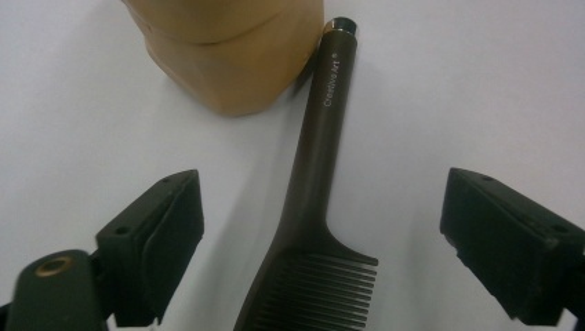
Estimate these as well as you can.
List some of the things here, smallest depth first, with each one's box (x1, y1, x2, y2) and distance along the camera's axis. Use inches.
tan container: [124, 0, 323, 116], 4.2 in
black comb: [235, 18, 378, 331], 4.9 in

